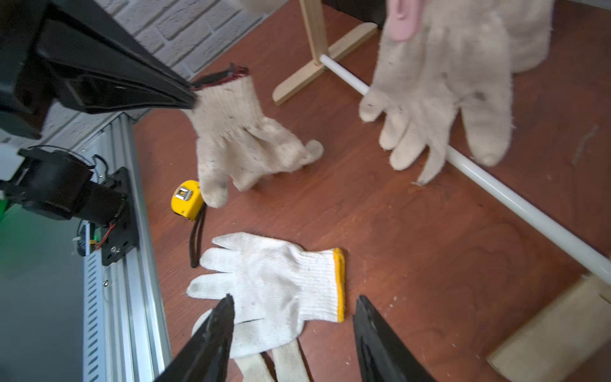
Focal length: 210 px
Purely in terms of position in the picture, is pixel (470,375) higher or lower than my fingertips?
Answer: Lower.
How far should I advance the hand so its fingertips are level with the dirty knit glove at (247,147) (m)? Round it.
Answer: About 0.16 m.
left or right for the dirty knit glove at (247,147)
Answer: Left.
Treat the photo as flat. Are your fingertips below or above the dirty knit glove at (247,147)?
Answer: Below.
